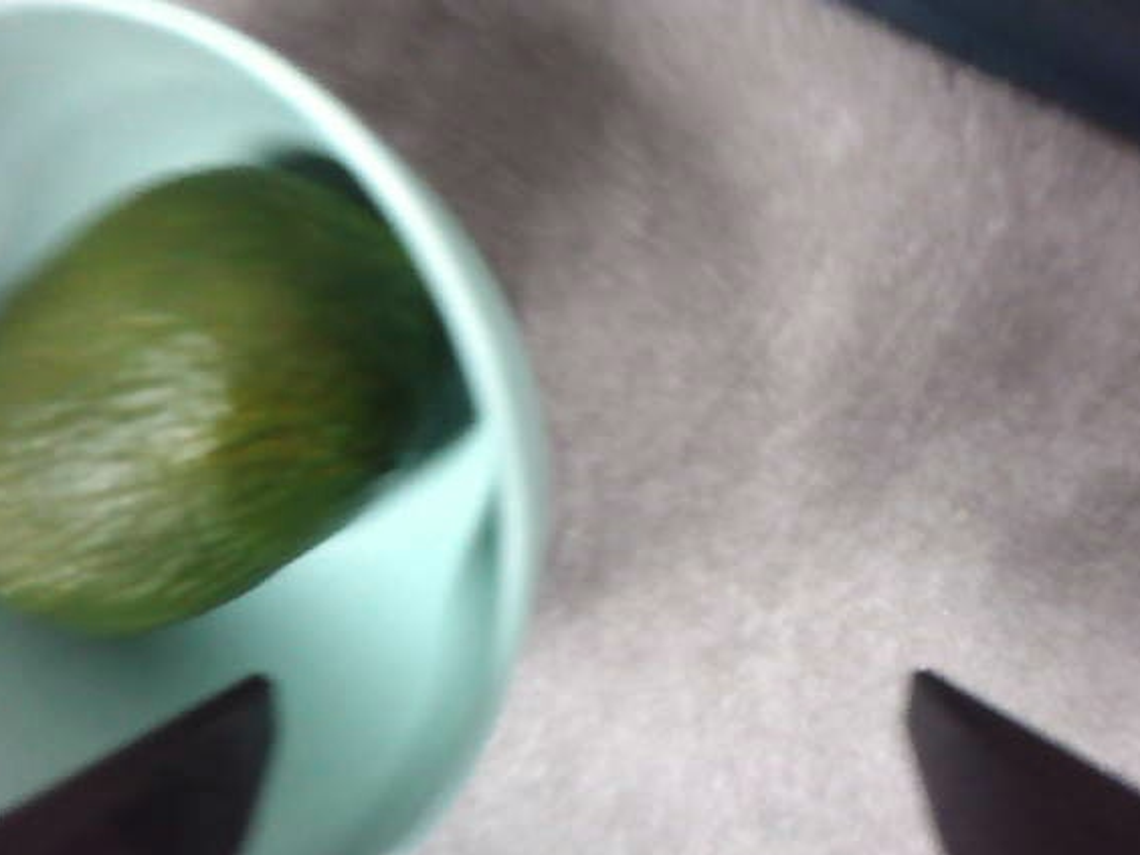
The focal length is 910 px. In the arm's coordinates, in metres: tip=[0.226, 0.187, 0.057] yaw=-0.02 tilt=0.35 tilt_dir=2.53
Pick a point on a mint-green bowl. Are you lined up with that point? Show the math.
Mint-green bowl: pixel (67, 102)
Where the gripper would land: (652, 621)
Gap right in the image ≈ -0.071 m
Gap up in the image ≈ 0.078 m
Image right, in the arm's axes = (cos(yaw), sin(yaw)) = (cos(-0.02), sin(-0.02)) = (1.000, -0.020)
Image up, in the arm's axes = (-sin(yaw), cos(yaw)) = (0.020, 1.000)
Move = gap right × image right + gap up × image up = -0.071 × (1.000, -0.020) + 0.078 × (0.020, 1.000) = (-0.069, 0.079) m
New position = tip + move = (0.226, 0.187) + (-0.069, 0.079) = (0.157, 0.266) m
Length of the move = √((-0.069)² + 0.079²) = 0.105 m
Lined up (within 0.02 m)? 0.105 ≥ 0.02, so no
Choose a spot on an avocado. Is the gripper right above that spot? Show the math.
Avocado: pixel (178, 405)
Where the gripper would land: (652, 621)
Gap right in the image ≈ -0.049 m
Gap up in the image ≈ 0.039 m
Image right, in the arm's axes = (cos(yaw), sin(yaw)) = (cos(-0.02), sin(-0.02)) = (1.000, -0.020)
Image up, in the arm's axes = (-sin(yaw), cos(yaw)) = (0.020, 1.000)
Move = gap right × image right + gap up × image up = -0.049 × (1.000, -0.020) + 0.039 × (0.020, 1.000) = (-0.048, 0.040) m
New position = tip + move = (0.226, 0.187) + (-0.048, 0.040) = (0.178, 0.227) m
Length of the move = √((-0.048)² + 0.040²) = 0.062 m
Lined up (within 0.02 m)? 0.062 ≥ 0.02, so no
